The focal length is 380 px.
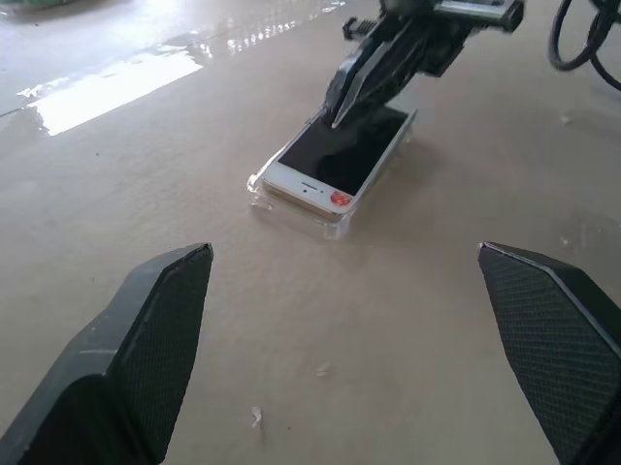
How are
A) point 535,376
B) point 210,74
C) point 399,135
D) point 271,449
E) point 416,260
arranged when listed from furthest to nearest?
point 210,74
point 399,135
point 416,260
point 271,449
point 535,376

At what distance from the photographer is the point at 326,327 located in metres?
0.159

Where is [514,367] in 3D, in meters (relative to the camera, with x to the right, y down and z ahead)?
(0.046, 0.031, 0.086)

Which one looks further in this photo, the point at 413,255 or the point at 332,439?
the point at 413,255

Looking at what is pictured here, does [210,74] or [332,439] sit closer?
[332,439]

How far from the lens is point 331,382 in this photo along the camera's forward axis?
144 millimetres

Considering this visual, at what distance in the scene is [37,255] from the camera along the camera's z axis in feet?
0.543

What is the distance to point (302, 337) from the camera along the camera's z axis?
0.155 metres

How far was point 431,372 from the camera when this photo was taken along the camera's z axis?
15.0 centimetres

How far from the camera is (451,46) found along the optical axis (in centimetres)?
21.3

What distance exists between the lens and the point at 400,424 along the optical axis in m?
0.135

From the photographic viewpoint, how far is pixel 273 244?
187 mm

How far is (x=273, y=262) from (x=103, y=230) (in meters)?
0.081

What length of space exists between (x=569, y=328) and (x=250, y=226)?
0.488 ft

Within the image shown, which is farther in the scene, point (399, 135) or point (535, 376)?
point (399, 135)

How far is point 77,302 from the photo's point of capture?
6.05 inches

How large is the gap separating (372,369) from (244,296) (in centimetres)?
6.1

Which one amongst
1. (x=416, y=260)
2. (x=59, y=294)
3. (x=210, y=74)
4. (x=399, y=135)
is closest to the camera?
(x=59, y=294)

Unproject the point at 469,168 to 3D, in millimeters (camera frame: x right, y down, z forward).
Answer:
(101, -41, 243)

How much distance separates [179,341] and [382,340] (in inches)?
3.95

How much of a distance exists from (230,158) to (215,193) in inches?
1.22

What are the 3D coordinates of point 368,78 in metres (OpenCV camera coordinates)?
(0.031, -0.082, 0.204)

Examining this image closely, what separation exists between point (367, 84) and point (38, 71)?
0.227 meters
